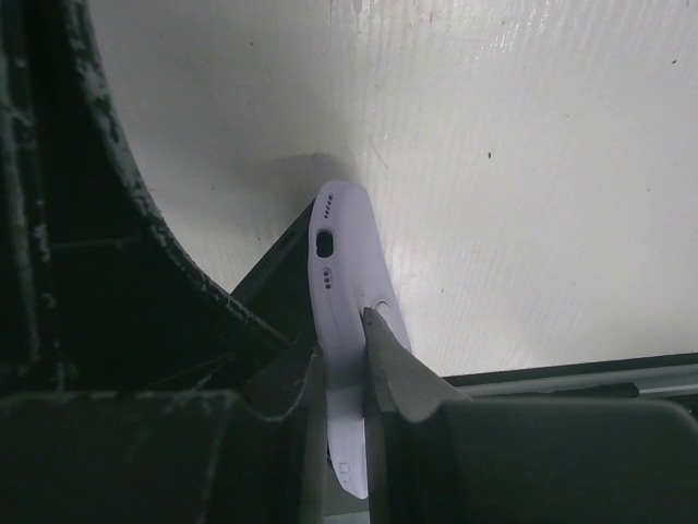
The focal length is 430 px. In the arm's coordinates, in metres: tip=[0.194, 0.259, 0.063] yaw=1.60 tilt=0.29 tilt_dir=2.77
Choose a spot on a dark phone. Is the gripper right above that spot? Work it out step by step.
Dark phone: pixel (278, 268)
Going straight down, the gripper lands at: (346, 318)
Gap right in the picture ~ -0.021 m
Gap up in the picture ~ 0.022 m
Picture right, in the arm's axes = (cos(yaw), sin(yaw)) = (cos(1.60), sin(1.60)) = (-0.029, 1.000)
Picture up, in the arm's axes = (-sin(yaw), cos(yaw)) = (-1.000, -0.029)
Move = gap right * picture right + gap up * picture up = -0.021 * (-0.029, 1.000) + 0.022 * (-1.000, -0.029) = (-0.021, -0.022) m
New position = tip + move = (0.194, 0.259) + (-0.021, -0.022) = (0.173, 0.237) m
Distance to move = sqrt((-0.021)**2 + (-0.022)**2) = 0.030 m
Lined up (within 0.02 m)? 0.030 >= 0.02, so no
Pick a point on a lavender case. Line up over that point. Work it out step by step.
Lavender case: pixel (347, 246)
Going straight down, the gripper lands at: (346, 318)
Gap right in the picture ~ 0.001 m
Gap up in the picture ~ 0.031 m
Picture right, in the arm's axes = (cos(yaw), sin(yaw)) = (cos(1.60), sin(1.60)) = (-0.029, 1.000)
Picture up, in the arm's axes = (-sin(yaw), cos(yaw)) = (-1.000, -0.029)
Move = gap right * picture right + gap up * picture up = 0.001 * (-0.029, 1.000) + 0.031 * (-1.000, -0.029) = (-0.031, 0.000) m
New position = tip + move = (0.194, 0.259) + (-0.031, 0.000) = (0.163, 0.259) m
Distance to move = sqrt((-0.031)**2 + 0.000**2) = 0.031 m
Lined up to begin with (within 0.02 m)? 0.031 >= 0.02, so no
